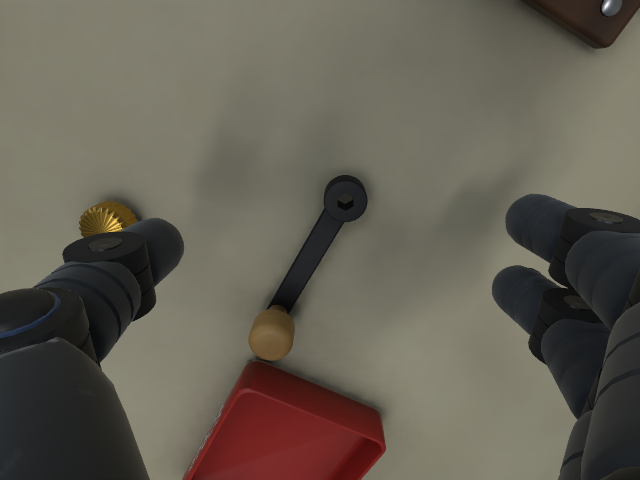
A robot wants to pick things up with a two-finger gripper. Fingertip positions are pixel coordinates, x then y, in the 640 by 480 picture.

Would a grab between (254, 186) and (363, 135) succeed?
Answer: No

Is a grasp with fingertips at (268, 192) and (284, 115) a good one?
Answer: No

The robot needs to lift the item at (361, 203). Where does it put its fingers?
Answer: [[305, 199], [387, 192]]

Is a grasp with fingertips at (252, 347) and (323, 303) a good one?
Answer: Yes

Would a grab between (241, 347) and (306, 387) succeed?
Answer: No

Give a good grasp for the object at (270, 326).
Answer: [[239, 307], [313, 323]]

